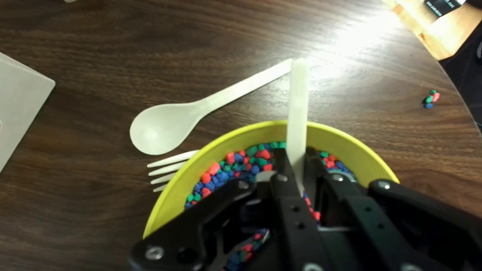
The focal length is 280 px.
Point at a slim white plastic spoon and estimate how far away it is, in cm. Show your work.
Pixel: (298, 80)
Endpoints: (287, 126), (306, 126)
Size in pixels = 306 - 287 = 19 px
Physical size ≈ 1.1 cm
Depth = focal length · physical size / size in pixels = 280 · 1.1 / 19 = 16.2 cm
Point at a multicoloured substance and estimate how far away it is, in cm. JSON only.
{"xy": [245, 163], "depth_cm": 19.2}
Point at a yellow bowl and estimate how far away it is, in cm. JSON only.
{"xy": [327, 138], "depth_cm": 18.6}
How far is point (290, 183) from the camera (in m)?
0.12
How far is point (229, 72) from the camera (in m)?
0.23
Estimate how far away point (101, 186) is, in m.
0.21
